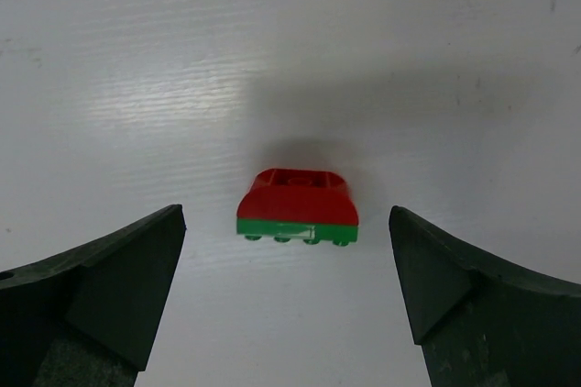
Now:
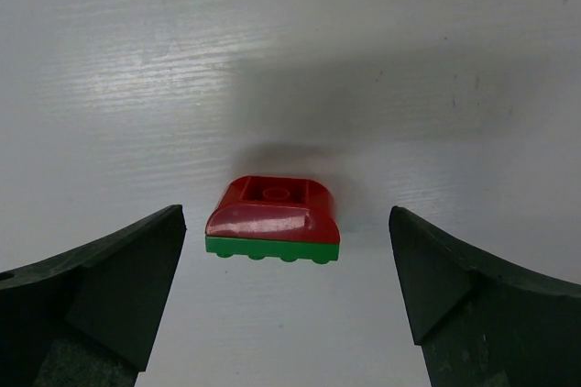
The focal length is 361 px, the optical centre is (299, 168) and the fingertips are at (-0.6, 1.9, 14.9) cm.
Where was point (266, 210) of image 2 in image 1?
[292, 194]
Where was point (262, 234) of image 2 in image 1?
[288, 217]
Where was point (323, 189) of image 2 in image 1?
[341, 179]
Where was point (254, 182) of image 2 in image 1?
[279, 172]
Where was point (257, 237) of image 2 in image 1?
[283, 220]
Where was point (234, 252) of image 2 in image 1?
[262, 234]
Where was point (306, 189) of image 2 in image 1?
[326, 178]
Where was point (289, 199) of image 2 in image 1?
[312, 185]
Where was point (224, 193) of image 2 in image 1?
[252, 182]
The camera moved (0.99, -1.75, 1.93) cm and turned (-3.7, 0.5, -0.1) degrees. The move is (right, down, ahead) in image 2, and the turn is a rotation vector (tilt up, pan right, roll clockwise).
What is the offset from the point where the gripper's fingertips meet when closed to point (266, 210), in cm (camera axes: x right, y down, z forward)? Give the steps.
Match in image 1: (292, 194)
Lens distortion: small
Corrected for the turn = (292, 194) rotated by (3.7, -0.5, 0.1) degrees = (289, 171)
Shift in y = 171 - 210 = -39 px
Pixels from centre = 171 - 168 = 3 px
Depth = (focal length * move down - pixels from centre * move ahead) / shift = (361 * (-1.75) - 3 * 1.93) / (-39) = (-631.75 - 5.79) / (-39) = -637.54 / (-39) = 16.3 cm
Right of the camera = (x - centre x) * depth / focal length = (266 - 299) * 16.3 / 361 = -1.5 cm
Down from the camera = (y - centre y) * depth / focal length = (210 - 168) * 16.3 / 361 = 1.9 cm
Offset = (right, down, depth) - fingertips = (-1.5, 1.9, 16.3) - (-0.6, 1.9, 14.9) = (-0.9, 0.0, 1.4) cm
Between the fingers? maybe
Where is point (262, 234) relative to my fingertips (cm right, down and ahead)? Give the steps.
Match in image 1: (288, 217)
Lens distortion: small
Corrected for the turn = (288, 217) rotated by (3.7, -0.5, 0.1) degrees = (285, 193)
Shift in y = 193 - 234 = -41 px
Pixels from centre = 193 - 168 = 25 px
Depth = (focal length * move down - pixels from centre * move ahead) / shift = (361 * (-1.75) - 25 * 1.93) / (-41) = (-631.75 - 48.25) / (-41) = -680 / (-41) = 16.6 cm
Right of the camera = (x - centre x) * depth / focal length = (262 - 299) * 16.6 / 361 = -1.7 cm
Down from the camera = (y - centre y) * depth / focal length = (234 - 168) * 16.6 / 361 = 3.0 cm
Offset = (right, down, depth) - fingertips = (-1.7, 3.0, 16.6) - (-0.6, 1.9, 14.9) = (-1.1, 1.1, 1.7) cm
Between the fingers? no
